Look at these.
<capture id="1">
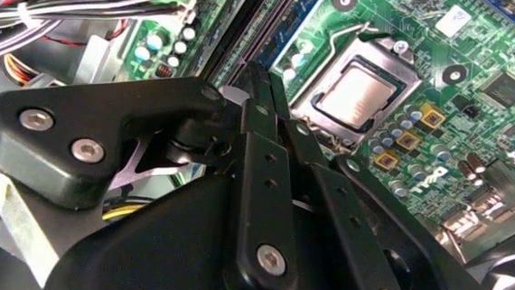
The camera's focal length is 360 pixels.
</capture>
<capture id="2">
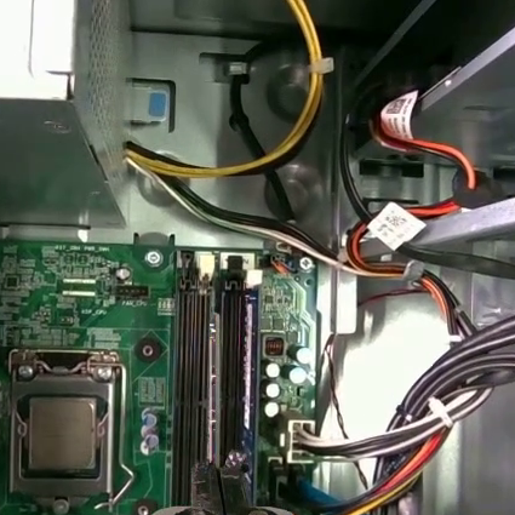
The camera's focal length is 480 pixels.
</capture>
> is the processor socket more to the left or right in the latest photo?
Left
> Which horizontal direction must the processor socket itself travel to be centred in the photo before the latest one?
Left
